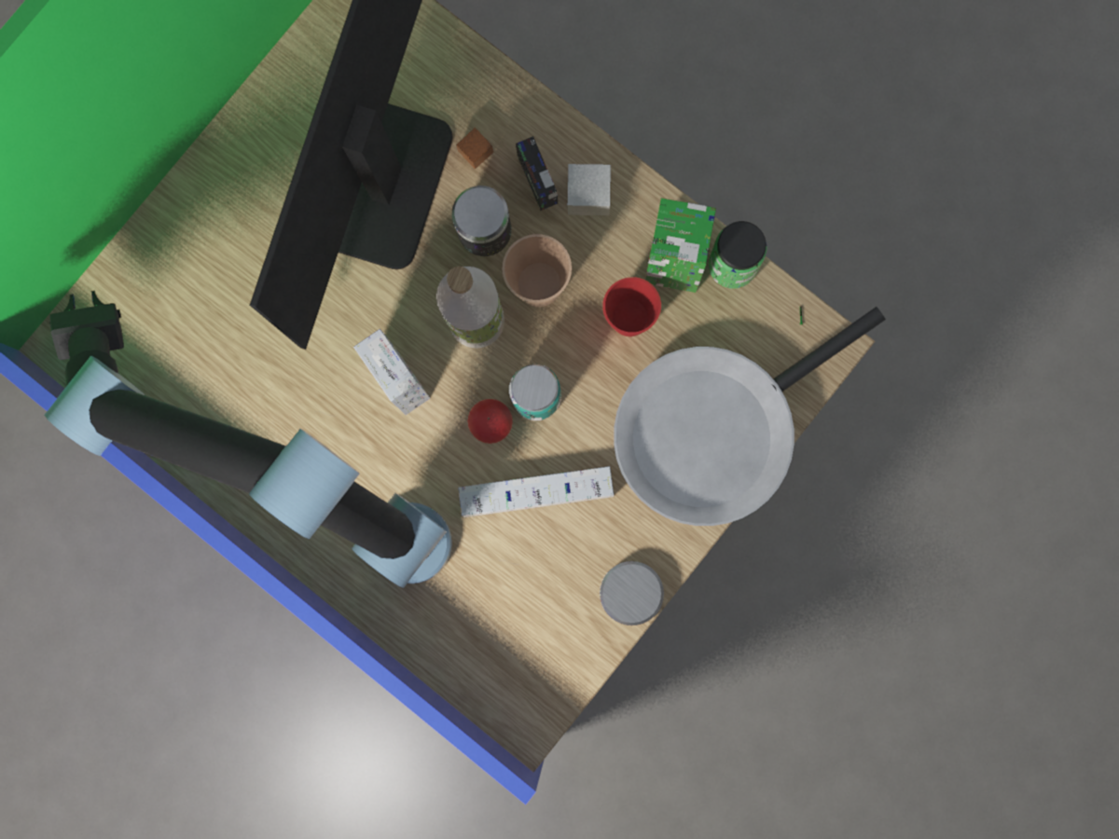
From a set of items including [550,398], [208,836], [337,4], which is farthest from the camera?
[208,836]

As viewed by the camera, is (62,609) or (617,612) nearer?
(617,612)

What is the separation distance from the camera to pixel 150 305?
7.326 feet

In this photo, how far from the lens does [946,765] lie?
2.808 metres

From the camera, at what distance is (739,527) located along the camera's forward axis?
2858mm

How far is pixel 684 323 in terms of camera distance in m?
2.217

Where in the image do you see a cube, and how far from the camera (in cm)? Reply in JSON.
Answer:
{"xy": [588, 189], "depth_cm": 218.1}

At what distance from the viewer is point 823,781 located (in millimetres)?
2809

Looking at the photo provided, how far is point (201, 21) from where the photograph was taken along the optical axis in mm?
2020

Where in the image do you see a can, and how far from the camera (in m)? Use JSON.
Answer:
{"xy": [481, 220], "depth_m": 2.125}

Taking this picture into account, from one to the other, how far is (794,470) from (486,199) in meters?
0.976

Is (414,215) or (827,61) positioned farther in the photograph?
(827,61)

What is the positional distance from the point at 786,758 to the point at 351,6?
61.92 inches

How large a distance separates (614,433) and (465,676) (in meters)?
0.382

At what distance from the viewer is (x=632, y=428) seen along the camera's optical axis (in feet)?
7.205

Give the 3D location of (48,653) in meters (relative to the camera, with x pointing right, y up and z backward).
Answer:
(-0.901, -0.412, -2.856)

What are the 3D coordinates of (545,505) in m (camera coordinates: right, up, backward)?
(-0.019, -0.116, -2.182)

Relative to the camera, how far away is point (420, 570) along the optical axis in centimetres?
215.3

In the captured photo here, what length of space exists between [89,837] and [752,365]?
4.895ft
